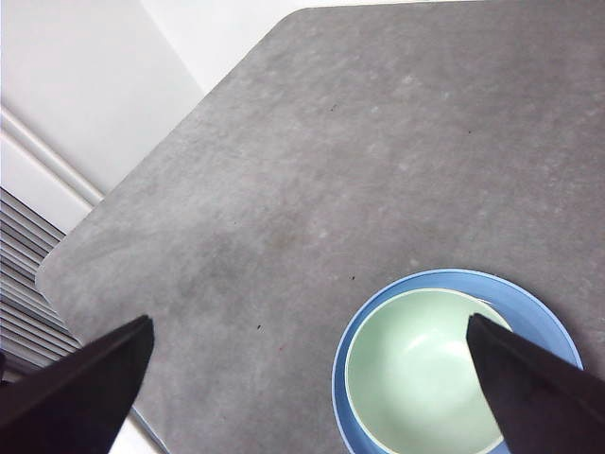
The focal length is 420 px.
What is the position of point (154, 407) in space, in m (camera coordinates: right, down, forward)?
(-0.174, 0.204, 0.480)

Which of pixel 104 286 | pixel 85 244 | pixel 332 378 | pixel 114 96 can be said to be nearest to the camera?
pixel 332 378

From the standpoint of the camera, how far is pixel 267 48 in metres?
0.93

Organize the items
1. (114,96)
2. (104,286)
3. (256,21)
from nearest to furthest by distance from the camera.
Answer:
(104,286) → (256,21) → (114,96)

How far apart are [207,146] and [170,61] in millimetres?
743

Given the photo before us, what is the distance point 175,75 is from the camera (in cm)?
139.1

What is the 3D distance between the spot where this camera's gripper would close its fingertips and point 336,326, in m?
0.34

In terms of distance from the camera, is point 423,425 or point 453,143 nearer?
point 423,425

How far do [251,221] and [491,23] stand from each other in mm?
477

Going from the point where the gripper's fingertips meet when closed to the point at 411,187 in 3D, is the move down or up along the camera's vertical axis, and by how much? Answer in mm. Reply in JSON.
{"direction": "up", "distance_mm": 76}

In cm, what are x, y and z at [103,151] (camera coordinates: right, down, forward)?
(-65.8, -23.5, 136.4)

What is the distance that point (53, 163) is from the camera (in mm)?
1289

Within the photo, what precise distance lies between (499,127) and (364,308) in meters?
0.29

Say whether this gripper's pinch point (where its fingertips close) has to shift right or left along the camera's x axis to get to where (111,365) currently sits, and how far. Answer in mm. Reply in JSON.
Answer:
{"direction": "left", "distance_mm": 48}

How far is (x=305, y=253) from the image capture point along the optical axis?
528 millimetres

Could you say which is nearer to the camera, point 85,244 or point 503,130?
point 503,130

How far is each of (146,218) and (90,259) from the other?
0.11 metres

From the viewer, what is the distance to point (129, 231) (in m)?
0.71

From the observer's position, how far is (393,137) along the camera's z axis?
1.947 feet

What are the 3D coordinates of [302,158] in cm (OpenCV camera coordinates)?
(-1.1, -10.2, 64.7)

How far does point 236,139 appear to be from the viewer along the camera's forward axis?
0.75m

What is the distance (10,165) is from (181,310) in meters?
1.01

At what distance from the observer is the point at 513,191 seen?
0.46 m

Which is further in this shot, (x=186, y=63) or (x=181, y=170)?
(x=186, y=63)

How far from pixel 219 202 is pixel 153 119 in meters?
0.90

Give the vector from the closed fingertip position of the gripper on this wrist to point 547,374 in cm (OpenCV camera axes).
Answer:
(4.7, 0.0, -3.7)

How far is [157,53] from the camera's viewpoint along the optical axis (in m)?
1.33
